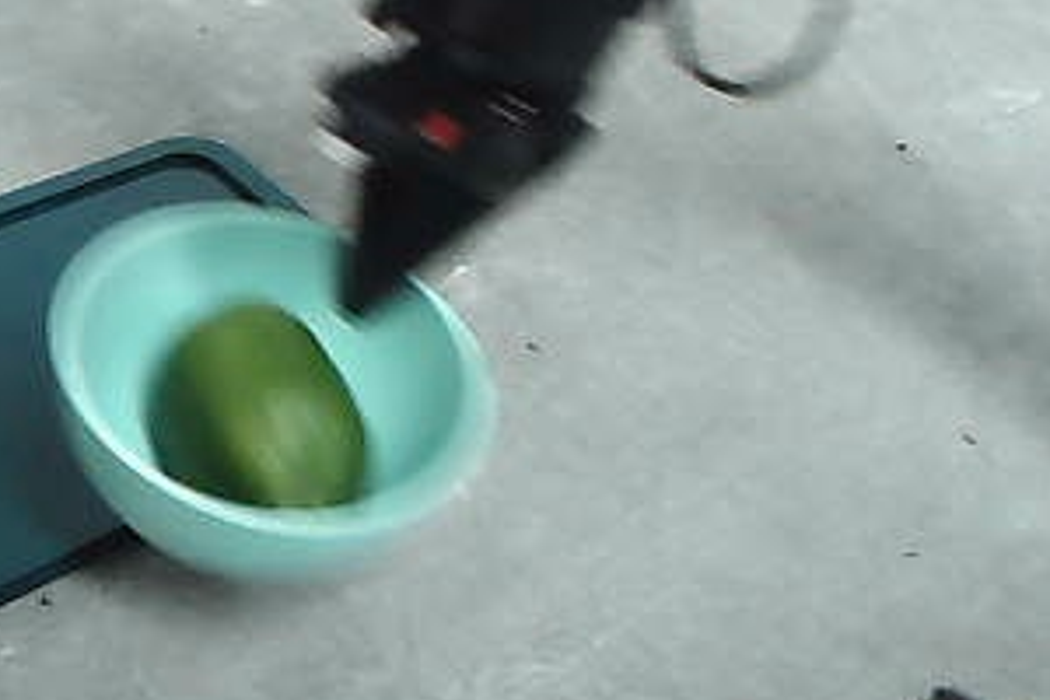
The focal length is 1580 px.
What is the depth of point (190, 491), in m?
0.440
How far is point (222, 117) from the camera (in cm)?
67.7
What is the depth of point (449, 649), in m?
0.485
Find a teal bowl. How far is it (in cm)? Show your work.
Location: (162, 271)
Edge pixels: (61, 278), (438, 506)
Apparent span = √((438 − 61)² + (506 − 278)²) = 441 px
Actual span ≈ 13.2 cm
Depth = focal length × actual span / apparent span = 1580 × 13.2 / 441 = 47.3 cm
